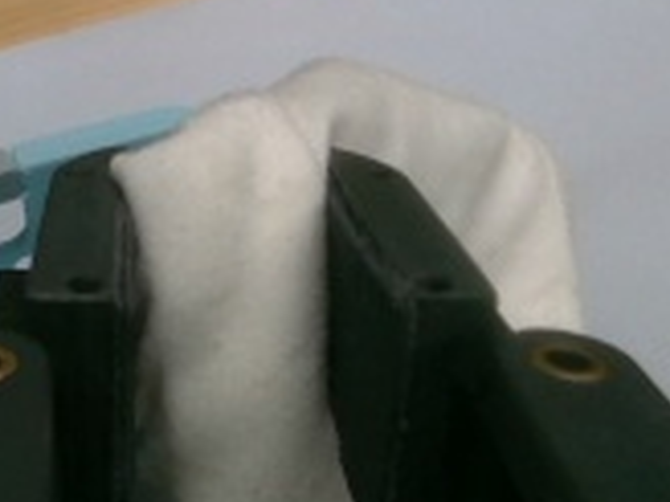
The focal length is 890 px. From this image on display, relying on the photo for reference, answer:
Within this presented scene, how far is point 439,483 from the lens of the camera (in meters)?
0.084

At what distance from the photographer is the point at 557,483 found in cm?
6.5

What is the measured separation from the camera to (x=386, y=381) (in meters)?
0.083

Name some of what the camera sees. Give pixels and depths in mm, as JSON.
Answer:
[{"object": "cloth", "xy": [247, 295], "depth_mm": 93}]

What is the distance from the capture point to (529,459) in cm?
6.9

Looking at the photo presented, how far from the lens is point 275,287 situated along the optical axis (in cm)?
9.4

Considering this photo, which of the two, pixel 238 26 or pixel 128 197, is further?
pixel 238 26

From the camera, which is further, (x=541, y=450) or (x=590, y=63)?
(x=590, y=63)

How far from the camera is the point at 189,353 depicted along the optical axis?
9.2 centimetres

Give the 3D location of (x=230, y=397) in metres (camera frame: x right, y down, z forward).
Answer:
(-0.011, 0.015, 0.094)

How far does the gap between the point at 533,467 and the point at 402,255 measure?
2.3 centimetres

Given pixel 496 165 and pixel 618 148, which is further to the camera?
pixel 618 148

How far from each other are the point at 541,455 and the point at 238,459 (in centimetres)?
3.9

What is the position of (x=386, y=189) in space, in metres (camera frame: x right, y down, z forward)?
(0.005, -0.007, 0.097)

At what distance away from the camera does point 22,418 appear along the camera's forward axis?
6.3 centimetres

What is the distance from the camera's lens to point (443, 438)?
8.2 centimetres

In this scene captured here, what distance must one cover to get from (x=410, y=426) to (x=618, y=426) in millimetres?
18
